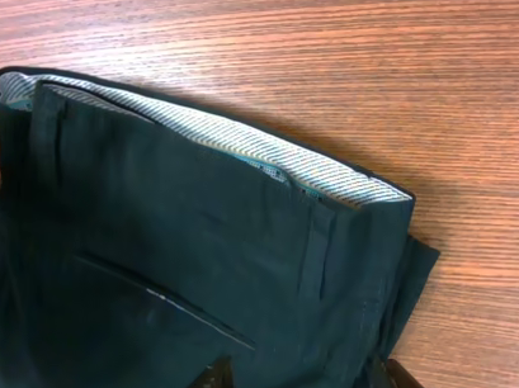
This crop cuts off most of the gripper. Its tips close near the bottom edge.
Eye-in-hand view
**Question:** Is the black garment at 190,244 on the left or right of the gripper as seen in the photo?
**Answer:** left

**Question:** The black garment at 190,244: how far in front of the fingers, along the direction the hand points? (in cm) A rough figure will do.
**Answer:** 17 cm

